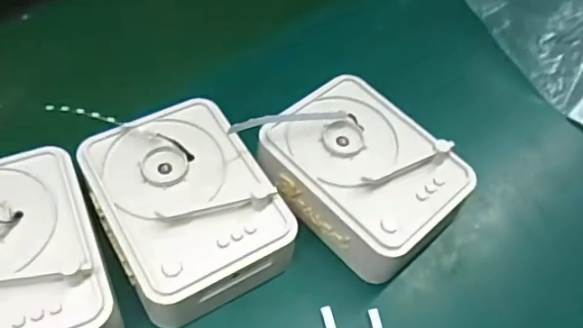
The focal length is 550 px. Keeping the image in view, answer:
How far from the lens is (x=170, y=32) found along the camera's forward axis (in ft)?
1.950

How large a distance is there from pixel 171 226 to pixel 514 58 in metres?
0.351

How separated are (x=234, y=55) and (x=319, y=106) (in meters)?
0.249

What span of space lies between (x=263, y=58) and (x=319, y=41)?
0.062m

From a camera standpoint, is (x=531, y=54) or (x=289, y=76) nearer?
(x=531, y=54)

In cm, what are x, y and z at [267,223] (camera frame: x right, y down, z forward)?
(-1.4, 3.6, 32.8)

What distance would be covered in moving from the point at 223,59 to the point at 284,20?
7.9 centimetres

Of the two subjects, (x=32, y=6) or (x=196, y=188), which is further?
(x=32, y=6)

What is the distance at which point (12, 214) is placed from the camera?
0.315m

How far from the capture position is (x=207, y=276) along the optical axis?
0.305 metres

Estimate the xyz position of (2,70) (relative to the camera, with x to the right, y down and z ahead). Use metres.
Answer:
(-0.274, -0.089, 0.522)

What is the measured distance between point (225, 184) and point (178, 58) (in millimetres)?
297

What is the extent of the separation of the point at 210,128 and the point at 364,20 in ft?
0.875

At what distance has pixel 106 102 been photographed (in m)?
0.569

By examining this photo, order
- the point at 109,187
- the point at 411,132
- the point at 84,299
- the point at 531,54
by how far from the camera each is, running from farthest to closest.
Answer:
1. the point at 531,54
2. the point at 411,132
3. the point at 109,187
4. the point at 84,299

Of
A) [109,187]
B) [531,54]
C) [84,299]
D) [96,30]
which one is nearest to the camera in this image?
[84,299]

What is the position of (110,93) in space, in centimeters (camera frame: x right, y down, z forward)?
(-18.8, -7.3, 57.1)

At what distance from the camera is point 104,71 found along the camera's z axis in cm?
56.9

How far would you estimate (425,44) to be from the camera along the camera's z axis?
0.530 m

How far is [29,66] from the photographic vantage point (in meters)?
0.526

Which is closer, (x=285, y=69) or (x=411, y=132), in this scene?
(x=411, y=132)

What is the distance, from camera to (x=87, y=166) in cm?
33.7

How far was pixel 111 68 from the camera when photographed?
572mm
